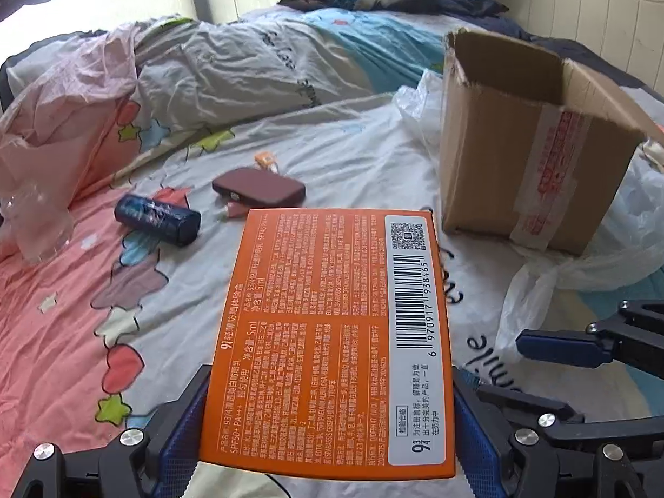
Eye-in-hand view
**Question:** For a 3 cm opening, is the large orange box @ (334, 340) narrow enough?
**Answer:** no

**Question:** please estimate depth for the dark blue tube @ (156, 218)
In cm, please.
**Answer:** about 31.5 cm

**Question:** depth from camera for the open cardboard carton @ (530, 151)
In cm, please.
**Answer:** about 20.0 cm

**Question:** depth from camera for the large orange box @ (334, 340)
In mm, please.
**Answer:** about 100 mm

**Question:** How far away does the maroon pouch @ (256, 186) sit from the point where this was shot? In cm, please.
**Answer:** about 34.1 cm

